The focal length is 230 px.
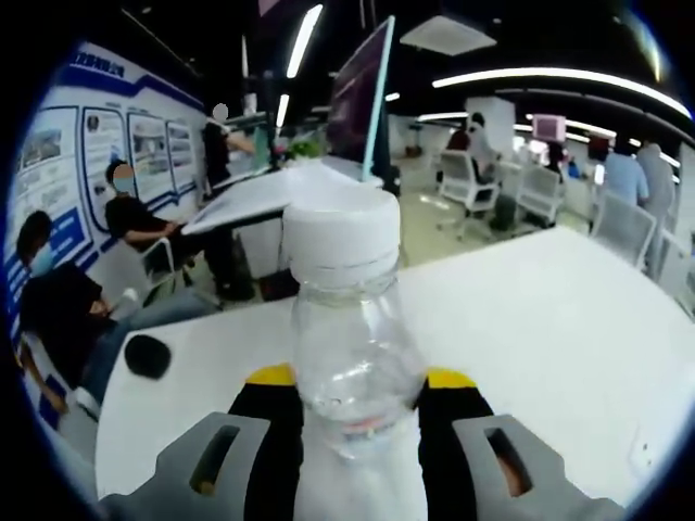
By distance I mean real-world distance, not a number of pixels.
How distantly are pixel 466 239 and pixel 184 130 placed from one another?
171.20 inches

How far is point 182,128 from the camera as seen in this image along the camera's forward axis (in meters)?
2.353

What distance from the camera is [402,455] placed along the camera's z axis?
13.8cm

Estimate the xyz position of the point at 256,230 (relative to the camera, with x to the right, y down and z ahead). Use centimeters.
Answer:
(-71.4, -24.6, 149.3)

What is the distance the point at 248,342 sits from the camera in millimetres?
252

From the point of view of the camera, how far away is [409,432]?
0.156m

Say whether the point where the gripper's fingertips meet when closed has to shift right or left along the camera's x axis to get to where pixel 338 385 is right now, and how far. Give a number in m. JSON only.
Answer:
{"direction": "left", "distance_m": 0.018}

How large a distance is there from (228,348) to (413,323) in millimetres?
232

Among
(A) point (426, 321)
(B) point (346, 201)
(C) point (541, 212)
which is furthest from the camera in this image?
(C) point (541, 212)

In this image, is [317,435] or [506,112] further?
[506,112]

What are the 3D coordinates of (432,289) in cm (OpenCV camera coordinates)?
(10.9, 3.5, 32.8)

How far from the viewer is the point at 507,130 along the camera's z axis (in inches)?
132.64

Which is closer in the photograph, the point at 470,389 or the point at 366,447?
the point at 470,389

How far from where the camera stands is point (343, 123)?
1.145 feet

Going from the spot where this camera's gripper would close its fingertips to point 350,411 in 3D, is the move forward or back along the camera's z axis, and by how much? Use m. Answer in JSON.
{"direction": "back", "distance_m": 0.057}

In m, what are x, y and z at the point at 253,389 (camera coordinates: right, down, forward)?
(-0.041, 0.048, 0.074)

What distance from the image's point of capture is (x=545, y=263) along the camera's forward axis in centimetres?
36.4

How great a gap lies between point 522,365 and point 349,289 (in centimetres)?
24.7

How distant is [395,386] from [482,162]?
8.928ft

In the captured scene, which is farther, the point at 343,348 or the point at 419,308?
the point at 419,308

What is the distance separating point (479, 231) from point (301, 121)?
12.878 ft

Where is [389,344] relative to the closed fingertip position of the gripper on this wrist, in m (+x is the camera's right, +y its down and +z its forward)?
(-0.001, -0.030, -0.056)

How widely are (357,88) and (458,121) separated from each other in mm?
5056

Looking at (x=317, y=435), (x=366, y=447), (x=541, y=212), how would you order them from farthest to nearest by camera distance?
1. (x=541, y=212)
2. (x=317, y=435)
3. (x=366, y=447)

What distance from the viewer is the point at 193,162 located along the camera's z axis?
9.427 feet

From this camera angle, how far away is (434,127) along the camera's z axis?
13.378ft

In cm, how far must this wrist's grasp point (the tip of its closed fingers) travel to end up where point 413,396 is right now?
5.1
